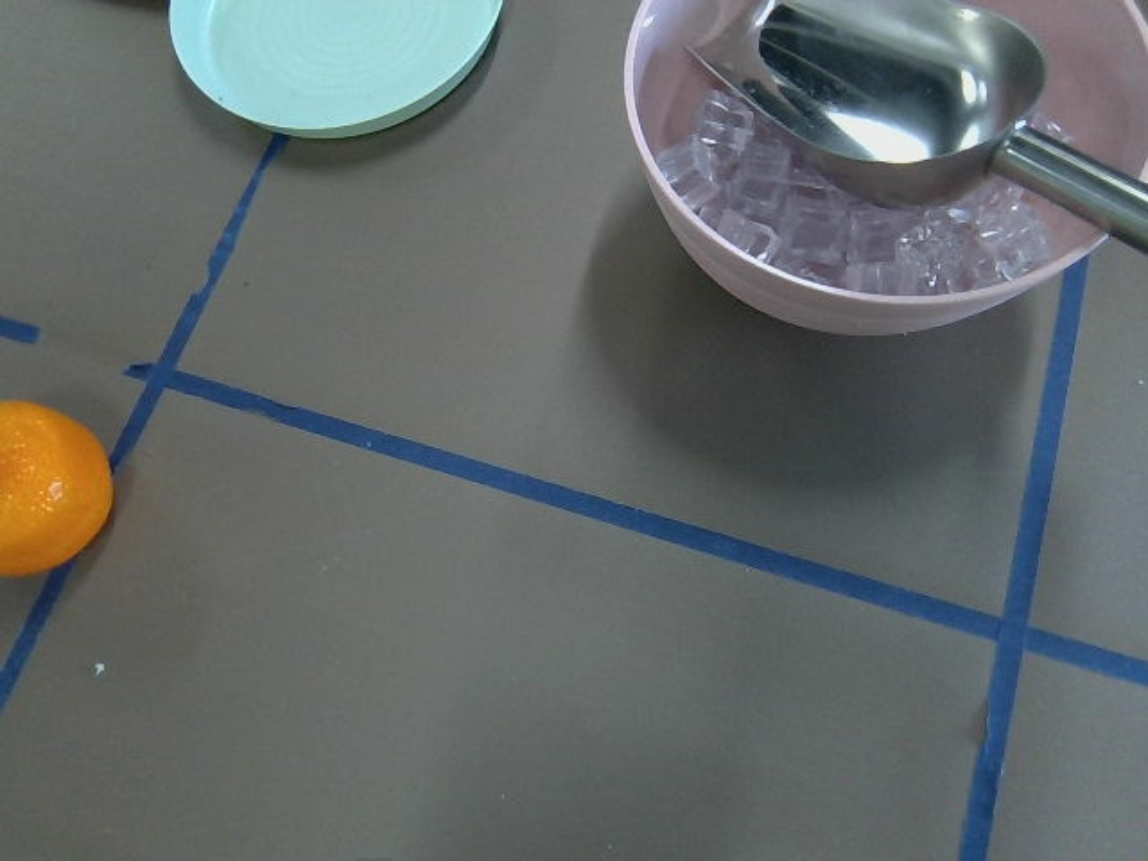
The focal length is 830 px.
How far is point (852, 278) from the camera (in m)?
0.33
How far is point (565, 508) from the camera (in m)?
0.37
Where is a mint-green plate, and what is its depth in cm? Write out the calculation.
Pixel: (300, 67)
Edge pixels: (185, 69), (470, 69)
Span in the image = 470 - 185 = 285 px
Real span ~ 15.5 cm
Distance from the camera = focal length * real span / span in the image = 830 * 15.5 / 285 = 45.1 cm
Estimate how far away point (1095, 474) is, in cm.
35.5
